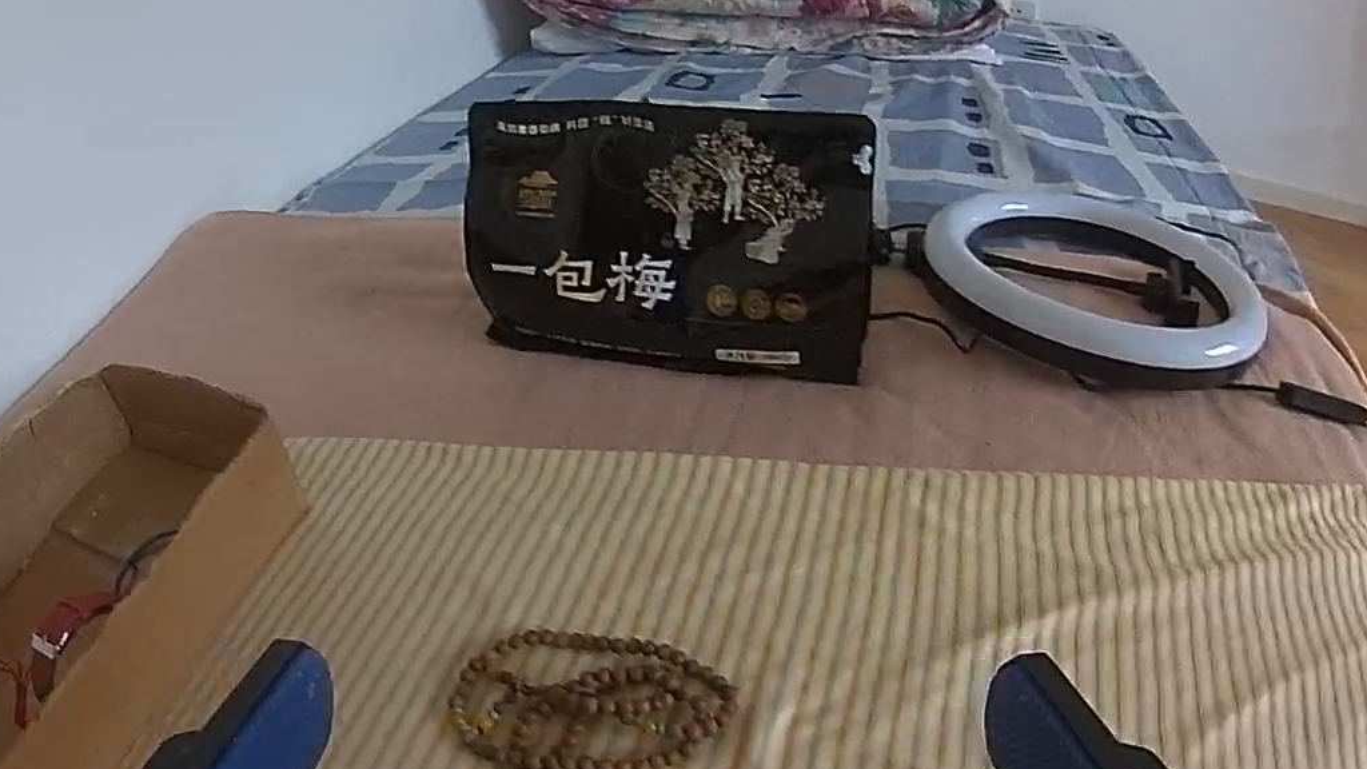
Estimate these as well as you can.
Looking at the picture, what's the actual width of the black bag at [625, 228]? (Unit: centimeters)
Looks like 14.6 centimeters.
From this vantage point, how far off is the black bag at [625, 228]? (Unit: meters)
About 0.451 meters.
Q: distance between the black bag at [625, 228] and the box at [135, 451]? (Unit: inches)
It's about 13.0 inches.
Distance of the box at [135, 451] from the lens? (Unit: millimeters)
436 millimeters.
